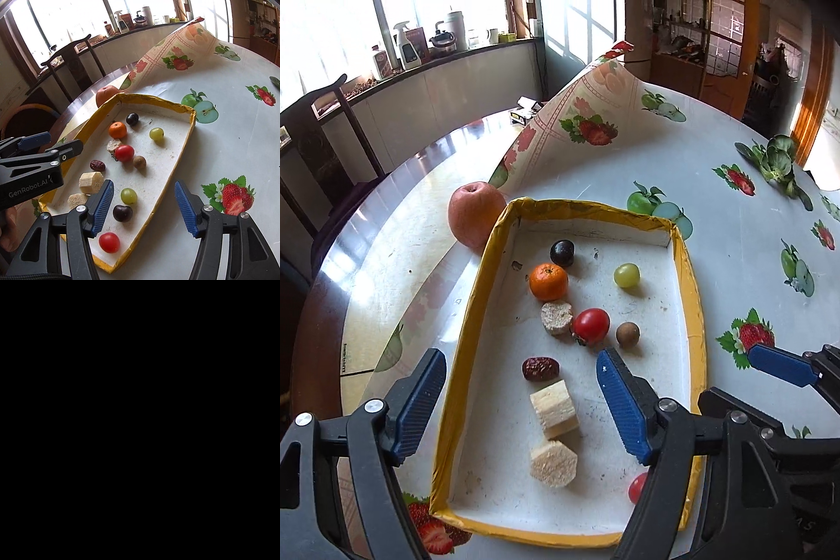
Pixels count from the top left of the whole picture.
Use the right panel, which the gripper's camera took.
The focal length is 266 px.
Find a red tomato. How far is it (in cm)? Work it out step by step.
Position in the image: (590, 325)
Edge pixels: (590, 308), (590, 345)
Size in the image = 345 - 308 = 37 px
True size ≈ 3.1 cm
Distance from the camera = focal length * true size / size in the image = 266 * 3.1 / 37 = 22.3 cm
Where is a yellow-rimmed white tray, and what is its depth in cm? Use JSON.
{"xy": [688, 277], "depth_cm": 21.4}
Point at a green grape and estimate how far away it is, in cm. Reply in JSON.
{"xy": [626, 275], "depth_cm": 23.7}
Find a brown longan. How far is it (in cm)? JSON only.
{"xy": [628, 334], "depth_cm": 20.5}
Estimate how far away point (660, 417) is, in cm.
6.8
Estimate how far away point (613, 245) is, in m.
0.277
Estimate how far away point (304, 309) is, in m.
0.320
